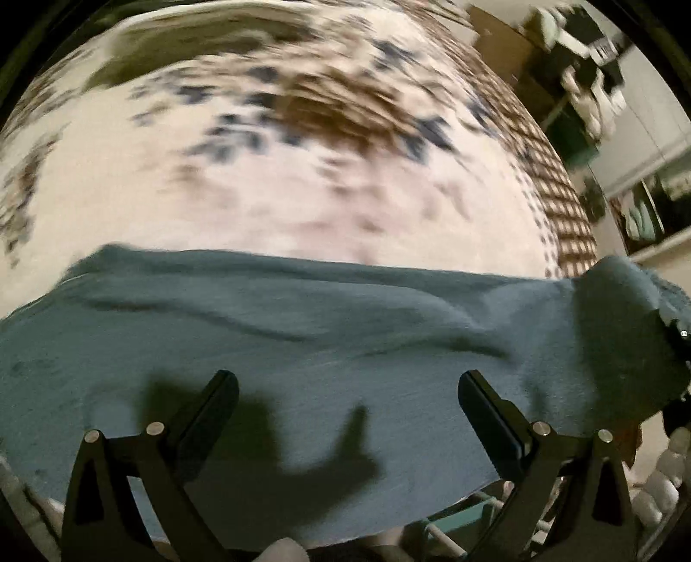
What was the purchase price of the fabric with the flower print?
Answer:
The photo does not show what the fabric cost.
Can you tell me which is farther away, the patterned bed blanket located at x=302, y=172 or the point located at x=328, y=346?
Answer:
The patterned bed blanket
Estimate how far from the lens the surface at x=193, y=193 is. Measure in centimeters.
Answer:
17.4 centimetres
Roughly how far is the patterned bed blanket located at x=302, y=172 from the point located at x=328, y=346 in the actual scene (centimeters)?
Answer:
13.4 centimetres
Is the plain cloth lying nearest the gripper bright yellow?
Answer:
No, it is greyish blue.
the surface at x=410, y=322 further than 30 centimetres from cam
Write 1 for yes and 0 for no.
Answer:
0
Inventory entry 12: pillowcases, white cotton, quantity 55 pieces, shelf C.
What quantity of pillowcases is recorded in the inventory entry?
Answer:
55 pieces.
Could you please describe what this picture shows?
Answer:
A dark two-sided gripper is positioned over a plain greyish-blue cloth lying beside a cream, flower-patterned fabric, with assorted household items in the background.
